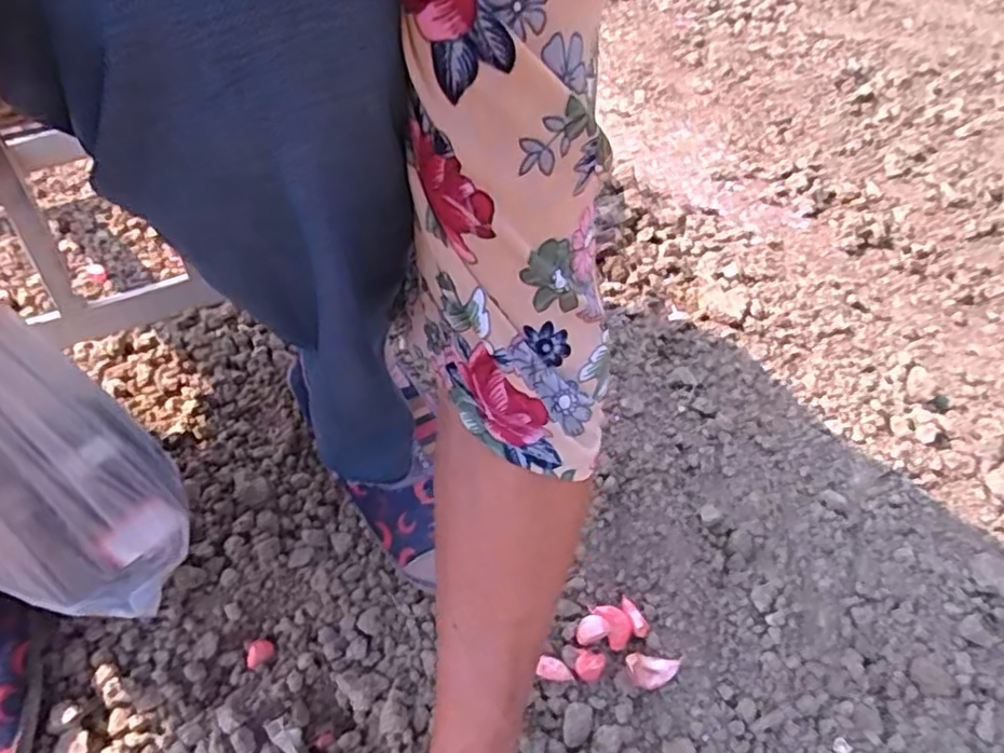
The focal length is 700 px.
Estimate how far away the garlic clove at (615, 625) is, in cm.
44.5
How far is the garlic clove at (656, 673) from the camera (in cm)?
42.8
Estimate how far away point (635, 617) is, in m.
0.449
